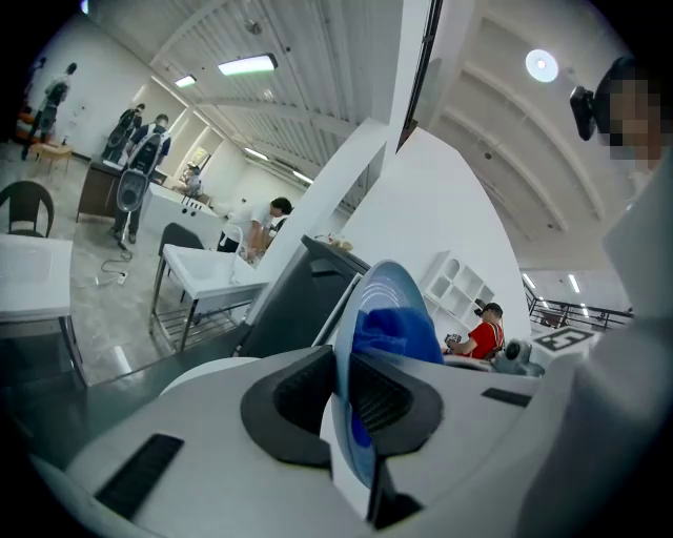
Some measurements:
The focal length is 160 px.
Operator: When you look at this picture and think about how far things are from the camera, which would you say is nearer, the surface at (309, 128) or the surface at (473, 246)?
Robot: The surface at (473, 246).
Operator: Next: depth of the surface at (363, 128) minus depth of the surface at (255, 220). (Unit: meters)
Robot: Roughly -0.34 m.
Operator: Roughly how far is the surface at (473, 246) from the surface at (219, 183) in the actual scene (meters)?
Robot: Roughly 6.42 m.
